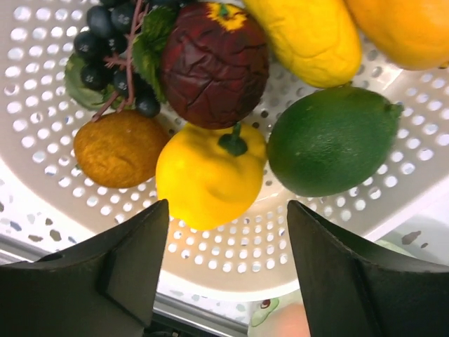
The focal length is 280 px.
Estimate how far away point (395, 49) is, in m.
0.140
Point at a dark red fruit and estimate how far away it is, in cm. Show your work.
Pixel: (214, 69)
Edges: (166, 48), (265, 83)
Size in pixels = sqrt((265 - 166)^2 + (83 - 48)^2) = 105 px
Actual size: about 5.8 cm
Depth = focal length * actual size / size in pixels = 280 * 5.8 / 105 = 15.5 cm
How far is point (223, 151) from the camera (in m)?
0.184
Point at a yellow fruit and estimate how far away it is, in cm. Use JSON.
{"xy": [312, 34], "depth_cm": 14.3}
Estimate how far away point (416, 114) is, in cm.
17.1
